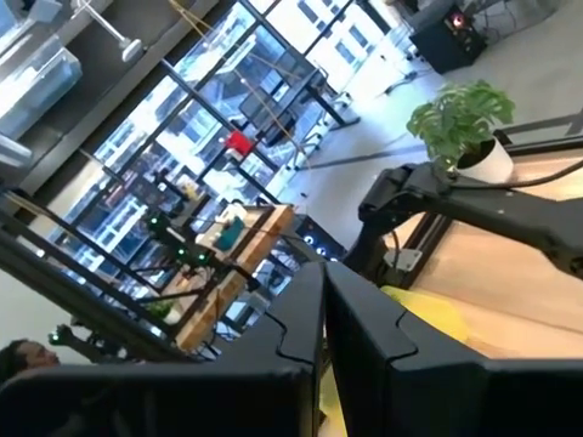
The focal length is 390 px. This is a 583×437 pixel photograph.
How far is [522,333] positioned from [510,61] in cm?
310.3

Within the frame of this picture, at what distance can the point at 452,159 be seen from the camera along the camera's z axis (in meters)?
0.735

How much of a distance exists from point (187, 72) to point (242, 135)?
3.026 ft

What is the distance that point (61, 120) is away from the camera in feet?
13.684

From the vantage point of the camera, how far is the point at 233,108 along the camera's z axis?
183.15 inches

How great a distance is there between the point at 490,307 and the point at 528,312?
0.212 ft

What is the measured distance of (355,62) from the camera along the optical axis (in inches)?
193.98

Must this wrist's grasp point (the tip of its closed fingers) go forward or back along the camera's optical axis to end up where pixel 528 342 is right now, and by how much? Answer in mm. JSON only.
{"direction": "forward", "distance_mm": 441}

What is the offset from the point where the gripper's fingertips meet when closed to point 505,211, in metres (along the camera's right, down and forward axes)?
(0.206, -0.025, 0.288)

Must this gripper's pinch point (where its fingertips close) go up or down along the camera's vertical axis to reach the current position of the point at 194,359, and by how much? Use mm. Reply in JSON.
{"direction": "down", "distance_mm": 215}

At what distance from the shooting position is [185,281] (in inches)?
83.93

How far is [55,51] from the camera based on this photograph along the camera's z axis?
3.524m

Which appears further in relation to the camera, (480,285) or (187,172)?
(187,172)

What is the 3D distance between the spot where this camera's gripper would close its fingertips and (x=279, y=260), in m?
2.845

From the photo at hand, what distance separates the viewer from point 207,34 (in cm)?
446.0

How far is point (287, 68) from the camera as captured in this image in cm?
475.8

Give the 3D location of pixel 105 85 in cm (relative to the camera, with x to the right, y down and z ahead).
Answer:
(-200.3, -142.9, 421.5)

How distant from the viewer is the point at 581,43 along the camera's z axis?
2.462 metres

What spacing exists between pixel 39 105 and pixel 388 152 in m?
3.473

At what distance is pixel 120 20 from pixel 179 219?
8.056ft

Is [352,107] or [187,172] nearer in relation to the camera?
[187,172]

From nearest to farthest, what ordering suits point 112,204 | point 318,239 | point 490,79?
point 318,239
point 490,79
point 112,204

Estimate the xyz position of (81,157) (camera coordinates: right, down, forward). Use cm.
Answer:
(-231.7, -67.8, 434.4)

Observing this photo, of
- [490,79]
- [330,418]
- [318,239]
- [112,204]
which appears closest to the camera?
[330,418]

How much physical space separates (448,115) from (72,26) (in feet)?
13.150

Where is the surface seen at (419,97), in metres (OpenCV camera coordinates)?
(1.223, -1.154, 3.756)

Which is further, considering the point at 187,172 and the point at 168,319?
the point at 187,172
